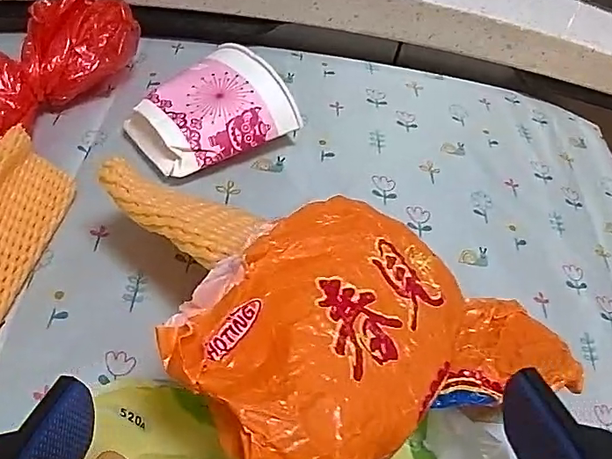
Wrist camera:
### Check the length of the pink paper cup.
About 9.9 cm

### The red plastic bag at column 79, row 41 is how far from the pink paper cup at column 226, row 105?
About 11.2 cm

